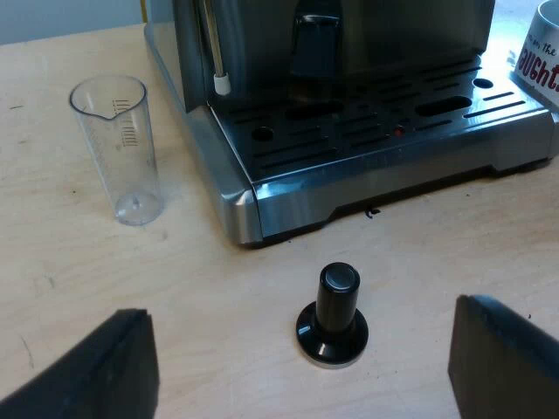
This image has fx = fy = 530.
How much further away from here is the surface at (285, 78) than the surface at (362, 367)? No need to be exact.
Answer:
114 millimeters
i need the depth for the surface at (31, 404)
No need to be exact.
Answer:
78 millimeters
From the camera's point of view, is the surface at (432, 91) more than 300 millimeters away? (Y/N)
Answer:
Y
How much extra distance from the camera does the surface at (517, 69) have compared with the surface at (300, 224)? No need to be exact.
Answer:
149 millimeters
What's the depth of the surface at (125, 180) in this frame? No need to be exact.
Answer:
396 millimeters
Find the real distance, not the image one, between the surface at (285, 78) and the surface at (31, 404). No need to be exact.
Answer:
419 millimeters
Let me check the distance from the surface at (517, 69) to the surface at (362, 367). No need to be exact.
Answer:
386 millimeters
